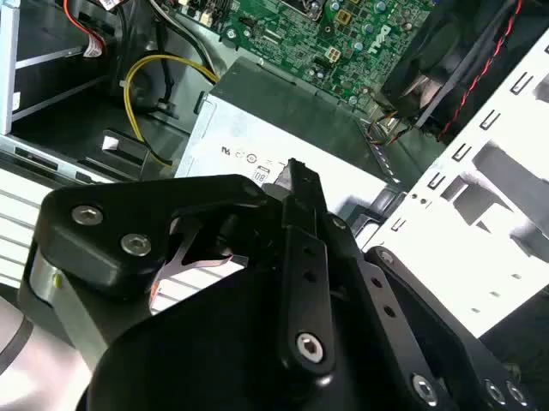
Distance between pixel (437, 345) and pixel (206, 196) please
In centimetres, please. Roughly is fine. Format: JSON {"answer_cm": 8}
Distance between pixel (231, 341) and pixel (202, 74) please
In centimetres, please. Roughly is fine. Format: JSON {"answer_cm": 29}
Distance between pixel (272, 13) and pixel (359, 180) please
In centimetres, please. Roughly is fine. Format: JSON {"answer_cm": 18}
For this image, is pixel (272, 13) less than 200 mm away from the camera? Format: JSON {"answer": false}
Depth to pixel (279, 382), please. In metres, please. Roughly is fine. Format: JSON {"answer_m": 0.06}
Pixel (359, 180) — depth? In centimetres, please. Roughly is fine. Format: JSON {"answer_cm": 23}
